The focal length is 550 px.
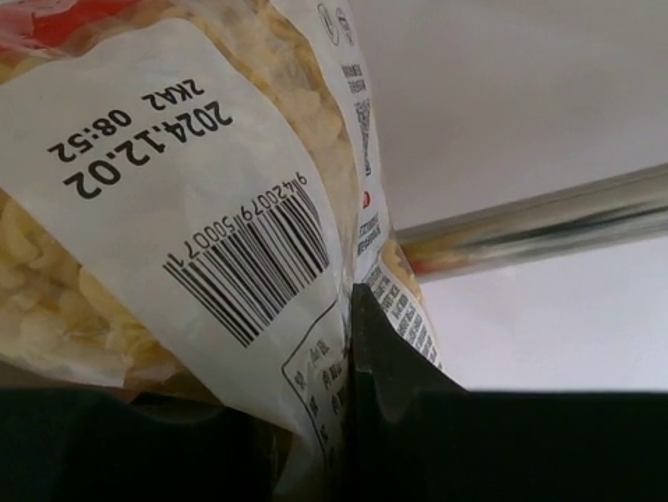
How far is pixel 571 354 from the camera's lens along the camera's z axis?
0.876ft

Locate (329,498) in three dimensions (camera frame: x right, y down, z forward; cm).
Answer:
(-0.1, 4.0, 9.1)

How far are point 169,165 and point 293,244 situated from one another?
0.080ft

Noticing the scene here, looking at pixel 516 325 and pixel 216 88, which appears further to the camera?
pixel 516 325

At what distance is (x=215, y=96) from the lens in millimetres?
97

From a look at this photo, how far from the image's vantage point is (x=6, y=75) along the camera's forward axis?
83mm

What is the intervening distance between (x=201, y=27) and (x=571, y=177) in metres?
0.193

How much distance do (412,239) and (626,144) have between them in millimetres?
103

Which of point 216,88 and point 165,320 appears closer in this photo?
point 165,320

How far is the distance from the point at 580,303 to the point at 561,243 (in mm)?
66

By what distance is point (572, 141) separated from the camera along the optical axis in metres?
0.237

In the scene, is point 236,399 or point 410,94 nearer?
point 236,399

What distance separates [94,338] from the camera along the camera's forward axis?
76 millimetres

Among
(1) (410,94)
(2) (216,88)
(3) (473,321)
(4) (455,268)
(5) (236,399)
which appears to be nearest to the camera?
(5) (236,399)

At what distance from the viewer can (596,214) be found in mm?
201

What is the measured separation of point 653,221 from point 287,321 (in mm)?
163

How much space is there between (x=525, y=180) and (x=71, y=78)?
211mm

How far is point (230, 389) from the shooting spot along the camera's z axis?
0.080 metres

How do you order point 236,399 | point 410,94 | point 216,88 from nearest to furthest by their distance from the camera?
point 236,399
point 216,88
point 410,94

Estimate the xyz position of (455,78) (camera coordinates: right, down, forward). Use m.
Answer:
(0.055, -0.078, 0.244)

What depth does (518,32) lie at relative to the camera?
22.8 cm

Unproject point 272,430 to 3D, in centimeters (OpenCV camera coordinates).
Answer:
(-0.9, 2.6, 8.0)

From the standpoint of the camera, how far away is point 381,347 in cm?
9.8
